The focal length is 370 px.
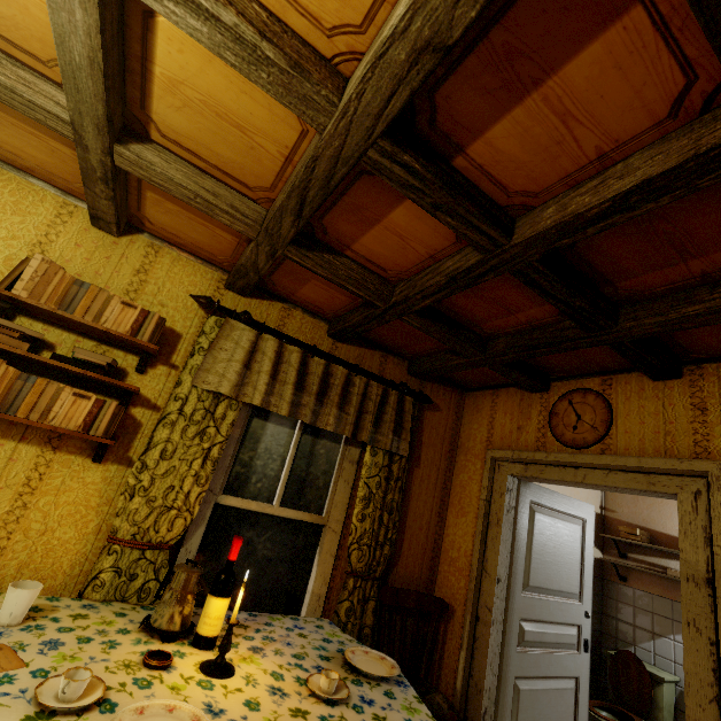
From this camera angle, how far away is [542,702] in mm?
2716

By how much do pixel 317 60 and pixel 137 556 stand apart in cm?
245

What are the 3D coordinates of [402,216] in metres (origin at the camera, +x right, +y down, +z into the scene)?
(0.20, -0.67, 1.71)

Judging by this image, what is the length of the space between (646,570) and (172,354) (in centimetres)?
497

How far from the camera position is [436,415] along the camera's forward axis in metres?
3.47

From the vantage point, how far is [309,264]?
2.08 meters

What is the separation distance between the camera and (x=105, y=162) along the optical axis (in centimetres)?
169

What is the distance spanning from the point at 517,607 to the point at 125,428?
2989 mm

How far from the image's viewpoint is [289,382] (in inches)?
100

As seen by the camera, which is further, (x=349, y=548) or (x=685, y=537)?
(x=349, y=548)

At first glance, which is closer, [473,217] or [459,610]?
[473,217]

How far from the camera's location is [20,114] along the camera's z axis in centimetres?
171

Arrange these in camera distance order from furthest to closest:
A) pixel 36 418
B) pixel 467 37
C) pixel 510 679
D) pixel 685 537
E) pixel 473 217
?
pixel 510 679, pixel 685 537, pixel 36 418, pixel 473 217, pixel 467 37

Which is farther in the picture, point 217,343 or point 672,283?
point 217,343

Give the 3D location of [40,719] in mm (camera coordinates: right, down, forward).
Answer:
(-931, 1044, 1072)

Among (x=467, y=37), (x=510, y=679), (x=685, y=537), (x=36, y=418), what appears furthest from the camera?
(x=510, y=679)

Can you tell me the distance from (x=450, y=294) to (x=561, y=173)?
78 centimetres

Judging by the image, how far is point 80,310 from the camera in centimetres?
196

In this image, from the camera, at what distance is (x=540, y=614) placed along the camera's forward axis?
2.85 m

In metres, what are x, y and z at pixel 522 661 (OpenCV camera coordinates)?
(1.19, 2.20, 2.68)

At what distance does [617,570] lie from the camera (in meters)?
4.19

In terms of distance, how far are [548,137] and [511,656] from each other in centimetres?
322

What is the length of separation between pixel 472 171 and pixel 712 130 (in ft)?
2.21
